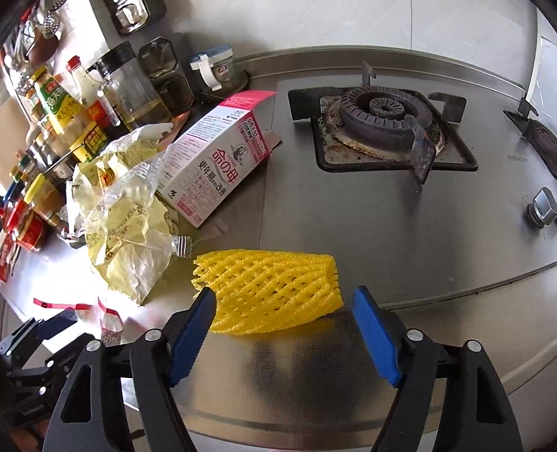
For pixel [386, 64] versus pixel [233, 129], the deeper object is pixel [386, 64].
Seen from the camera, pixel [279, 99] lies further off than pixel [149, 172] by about fifteen centimetres.
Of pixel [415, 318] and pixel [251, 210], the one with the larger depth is pixel [251, 210].
